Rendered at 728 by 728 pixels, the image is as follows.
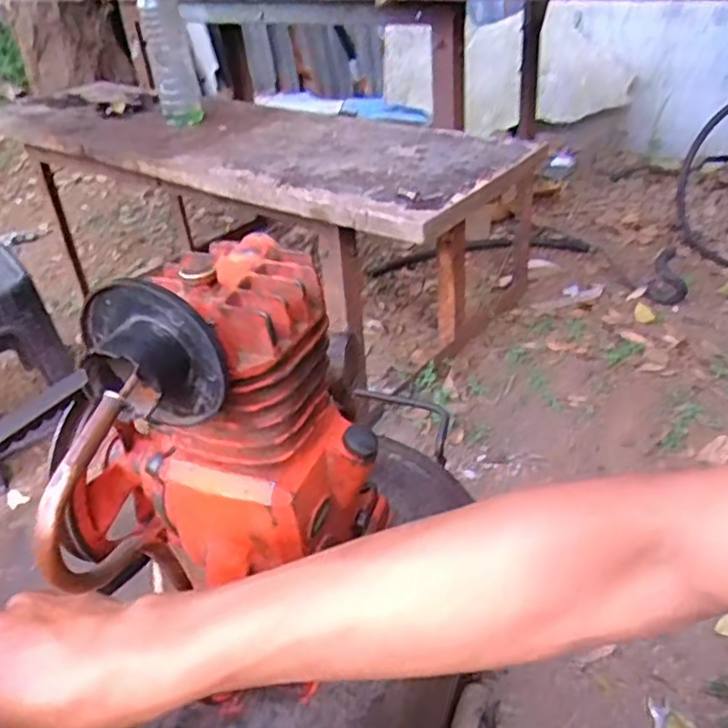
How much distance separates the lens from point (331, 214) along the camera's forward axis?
30.59 inches

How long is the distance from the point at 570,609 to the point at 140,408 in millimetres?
214

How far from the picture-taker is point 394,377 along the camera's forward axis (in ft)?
3.884

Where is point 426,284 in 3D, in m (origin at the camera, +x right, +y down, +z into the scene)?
(0.141, -0.178, 1.478)

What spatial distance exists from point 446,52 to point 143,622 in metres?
0.889

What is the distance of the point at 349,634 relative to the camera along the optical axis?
0.957 ft

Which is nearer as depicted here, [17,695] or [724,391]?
[17,695]

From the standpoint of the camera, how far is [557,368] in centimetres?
117.1

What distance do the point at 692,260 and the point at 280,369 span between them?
137.7cm

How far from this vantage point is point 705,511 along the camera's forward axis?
269 millimetres

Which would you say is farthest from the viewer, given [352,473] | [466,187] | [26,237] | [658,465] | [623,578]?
[26,237]

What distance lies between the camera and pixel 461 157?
849 mm

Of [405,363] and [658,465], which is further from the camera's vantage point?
[405,363]

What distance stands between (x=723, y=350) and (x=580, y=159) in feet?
3.125

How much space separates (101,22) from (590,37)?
173.2 centimetres

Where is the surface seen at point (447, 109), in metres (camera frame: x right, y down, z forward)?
(0.131, -0.396, 1.022)

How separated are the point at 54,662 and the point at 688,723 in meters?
0.622

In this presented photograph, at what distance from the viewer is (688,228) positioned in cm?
158.2

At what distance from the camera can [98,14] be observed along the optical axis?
2348 mm

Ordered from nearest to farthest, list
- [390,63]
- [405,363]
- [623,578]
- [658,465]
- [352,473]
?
[623,578] → [352,473] → [658,465] → [405,363] → [390,63]

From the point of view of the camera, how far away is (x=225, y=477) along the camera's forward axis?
15.22 inches

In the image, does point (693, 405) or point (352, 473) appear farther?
point (693, 405)

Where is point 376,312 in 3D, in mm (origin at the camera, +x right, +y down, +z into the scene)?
(26, -108, 1379)
